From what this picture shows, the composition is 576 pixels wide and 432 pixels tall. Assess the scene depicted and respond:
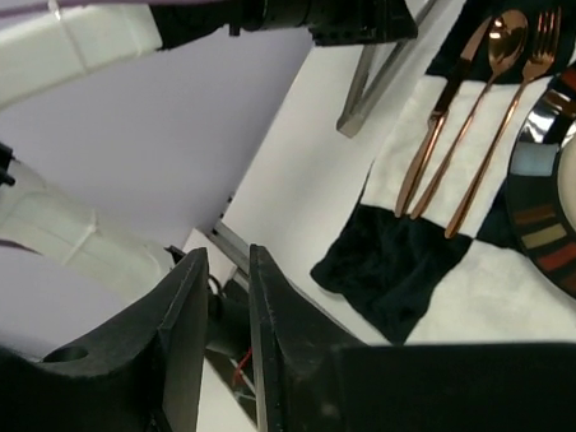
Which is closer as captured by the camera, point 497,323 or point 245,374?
point 497,323

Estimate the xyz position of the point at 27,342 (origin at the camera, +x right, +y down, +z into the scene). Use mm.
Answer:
(-415, 202, 776)

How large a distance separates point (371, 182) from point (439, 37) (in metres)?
0.184

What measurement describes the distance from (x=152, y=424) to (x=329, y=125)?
627 millimetres

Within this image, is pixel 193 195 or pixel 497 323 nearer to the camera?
pixel 497 323

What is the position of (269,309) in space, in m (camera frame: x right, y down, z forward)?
(-0.004, 0.018, 0.096)

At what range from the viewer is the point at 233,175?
0.860 m

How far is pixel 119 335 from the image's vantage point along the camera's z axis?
8.2 centimetres

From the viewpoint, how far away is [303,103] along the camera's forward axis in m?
0.745

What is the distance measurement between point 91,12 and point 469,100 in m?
0.345

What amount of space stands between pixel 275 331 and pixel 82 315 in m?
0.809

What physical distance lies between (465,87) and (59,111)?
549 millimetres

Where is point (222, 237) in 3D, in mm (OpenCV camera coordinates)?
(-104, 34, 792)

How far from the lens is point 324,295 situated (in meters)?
0.552

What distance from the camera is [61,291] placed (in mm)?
779

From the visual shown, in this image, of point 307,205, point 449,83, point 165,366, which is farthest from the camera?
point 307,205

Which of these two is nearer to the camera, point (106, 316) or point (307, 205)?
point (307, 205)

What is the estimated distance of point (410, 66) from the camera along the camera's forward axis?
1.909ft

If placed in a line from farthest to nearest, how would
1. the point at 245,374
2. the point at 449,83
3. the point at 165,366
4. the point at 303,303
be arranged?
the point at 245,374, the point at 449,83, the point at 303,303, the point at 165,366

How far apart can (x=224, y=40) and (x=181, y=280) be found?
743 mm

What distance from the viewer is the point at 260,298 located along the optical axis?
102 millimetres

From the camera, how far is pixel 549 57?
0.431m

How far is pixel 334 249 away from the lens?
1.738 ft
